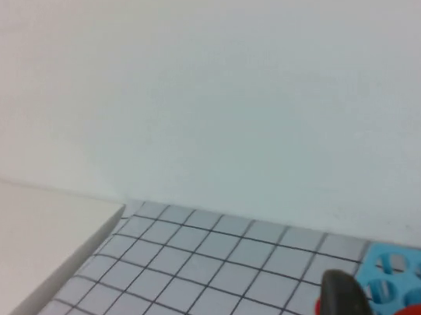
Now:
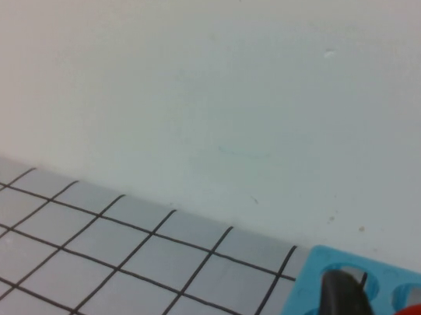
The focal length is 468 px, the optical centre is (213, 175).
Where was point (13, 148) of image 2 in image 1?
[179, 198]
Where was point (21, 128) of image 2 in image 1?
[183, 187]
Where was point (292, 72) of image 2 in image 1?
[342, 144]
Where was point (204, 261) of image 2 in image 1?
[311, 259]
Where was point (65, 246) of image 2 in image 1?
[227, 259]
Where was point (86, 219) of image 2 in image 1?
[235, 240]
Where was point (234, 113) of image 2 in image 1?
[313, 168]
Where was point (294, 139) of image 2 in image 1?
[353, 179]
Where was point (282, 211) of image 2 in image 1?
[356, 220]
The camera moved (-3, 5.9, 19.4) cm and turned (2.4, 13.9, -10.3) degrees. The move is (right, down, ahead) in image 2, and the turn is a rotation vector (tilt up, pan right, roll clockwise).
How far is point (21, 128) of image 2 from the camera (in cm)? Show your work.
In image 1: (183, 187)
Lens distortion: small
Corrected for the turn = (183, 187) rotated by (-2.4, -13.9, 10.3) degrees = (62, 191)
Shift in y = 191 - 128 = 63 px
Pixels from centre = 191 - 175 = 16 px
Depth = (focal length * move down - pixels from centre * move ahead) / shift = (468 * 5.9 - 16 * 19.4) / 63 = (2761.2 - 310.4) / 63 = 2450.8 / 63 = 38.9 cm
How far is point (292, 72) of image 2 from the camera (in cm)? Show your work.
In image 1: (342, 144)
Lens distortion: small
Corrected for the turn = (342, 144) rotated by (-2.4, -13.9, 10.3) degrees = (227, 177)
Shift in y = 177 - 72 = 105 px
Pixels from centre = 177 - 175 = 2 px
Depth = (focal length * move down - pixels from centre * move ahead) / shift = (468 * 5.9 - 2 * 19.4) / 105 = (2761.2 - 38.8) / 105 = 2722.4 / 105 = 25.9 cm
